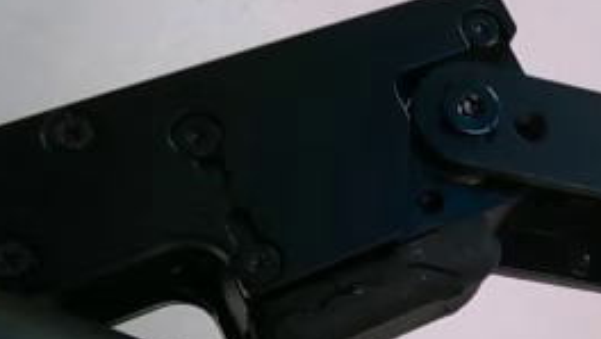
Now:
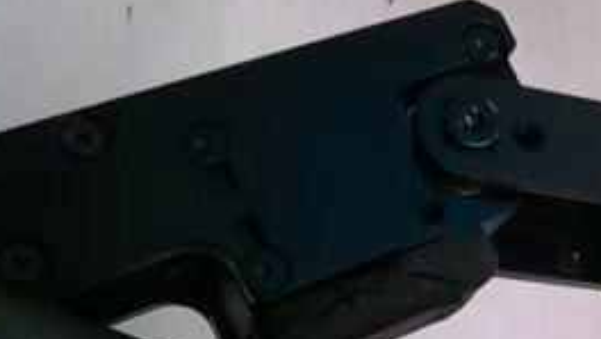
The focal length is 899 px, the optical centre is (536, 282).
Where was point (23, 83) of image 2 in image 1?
out of view
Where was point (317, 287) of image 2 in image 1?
on the gripper
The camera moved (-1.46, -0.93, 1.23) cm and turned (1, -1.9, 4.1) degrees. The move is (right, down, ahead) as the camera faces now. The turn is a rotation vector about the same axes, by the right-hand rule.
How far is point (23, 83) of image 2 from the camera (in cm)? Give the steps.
Same point in image 1: out of view, so can't triangulate
Depth by eye ≈ 16.6 cm
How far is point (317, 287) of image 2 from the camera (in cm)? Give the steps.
Same point in image 1: it moves with the camera, so can't triangulate
Depth by eye ≈ 8.1 cm
